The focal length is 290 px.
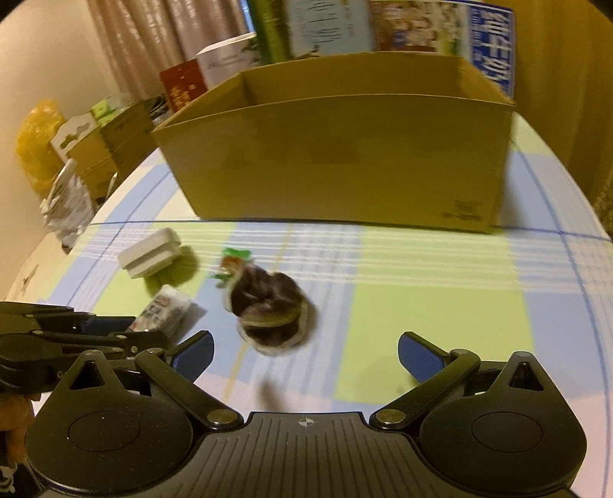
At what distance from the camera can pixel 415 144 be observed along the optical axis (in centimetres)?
19.5

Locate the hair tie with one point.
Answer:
(270, 316)

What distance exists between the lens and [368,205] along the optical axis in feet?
0.846

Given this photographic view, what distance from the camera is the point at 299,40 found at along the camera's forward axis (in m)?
0.401

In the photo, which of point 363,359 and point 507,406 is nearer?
point 507,406

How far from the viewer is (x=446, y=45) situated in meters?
0.364

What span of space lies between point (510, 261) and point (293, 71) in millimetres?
375

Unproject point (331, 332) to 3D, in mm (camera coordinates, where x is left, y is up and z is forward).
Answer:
(-18, -51, 211)

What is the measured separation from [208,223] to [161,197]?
152mm

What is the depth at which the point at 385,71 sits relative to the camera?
31.6cm

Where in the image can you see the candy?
[232, 264]

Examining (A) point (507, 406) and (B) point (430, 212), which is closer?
(A) point (507, 406)

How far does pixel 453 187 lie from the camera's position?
8.42 inches

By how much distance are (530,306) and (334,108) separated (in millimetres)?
222

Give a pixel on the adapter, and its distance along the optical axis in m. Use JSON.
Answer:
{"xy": [150, 252], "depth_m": 0.248}

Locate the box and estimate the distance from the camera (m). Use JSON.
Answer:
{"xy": [345, 153], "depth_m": 0.221}

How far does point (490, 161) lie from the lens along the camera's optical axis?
182 mm

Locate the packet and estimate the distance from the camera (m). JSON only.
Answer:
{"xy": [163, 312], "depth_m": 0.214}

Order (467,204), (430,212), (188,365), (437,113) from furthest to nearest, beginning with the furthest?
1. (430,212)
2. (467,204)
3. (437,113)
4. (188,365)

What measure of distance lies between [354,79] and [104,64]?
197.1 centimetres

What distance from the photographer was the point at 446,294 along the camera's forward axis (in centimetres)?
21.1

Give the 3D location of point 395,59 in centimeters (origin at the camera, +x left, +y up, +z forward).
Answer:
(-11.8, 27.6, 29.9)
